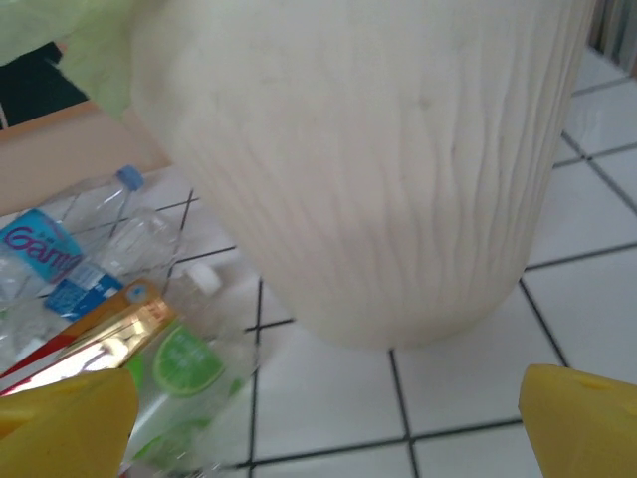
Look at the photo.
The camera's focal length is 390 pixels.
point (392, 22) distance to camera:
0.110 m
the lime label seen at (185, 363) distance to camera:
0.245 m
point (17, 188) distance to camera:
0.566 m
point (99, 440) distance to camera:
0.079 m
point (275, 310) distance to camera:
0.323 m
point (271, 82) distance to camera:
0.121 m
